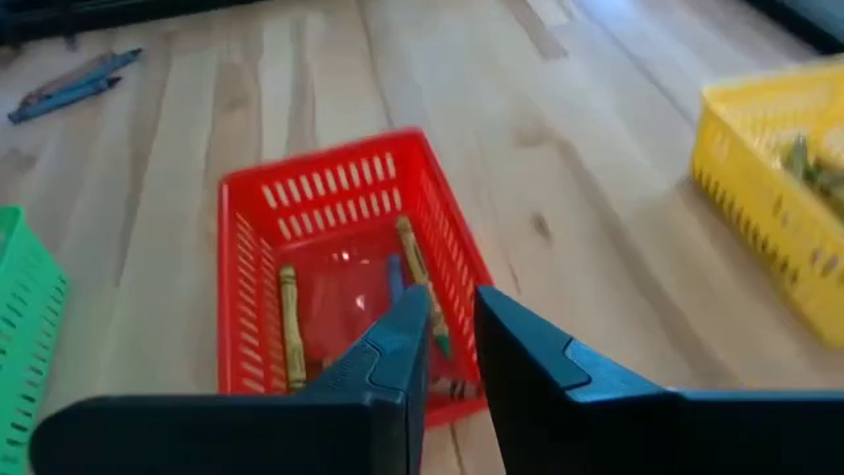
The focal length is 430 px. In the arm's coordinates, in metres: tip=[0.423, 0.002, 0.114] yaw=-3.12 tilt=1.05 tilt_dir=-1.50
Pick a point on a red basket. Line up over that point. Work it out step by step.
Red basket: at (336, 198)
Where the gripper would land: (467, 435)
Error right in the picture ~ -0.066 m
Error up in the picture ~ 0.122 m
Picture right, in the arm's axes = (cos(yaw), sin(yaw)) = (cos(-3.12), sin(-3.12)) = (-1.000, -0.022)
Picture up, in the arm's axes = (-sin(yaw), cos(yaw)) = (0.022, -1.000)
Move = error right * picture right + error up * picture up = -0.066 * (-1.000, -0.022) + 0.122 * (0.022, -1.000) = (0.069, -0.121) m
New position = tip + move = (0.423, 0.002) + (0.069, -0.121) = (0.492, -0.119) m
Distance to move = sqrt(0.069**2 + (-0.121)**2) = 0.139 m
Lined up already (within 0.02 m)? 0.139 >= 0.02, so no
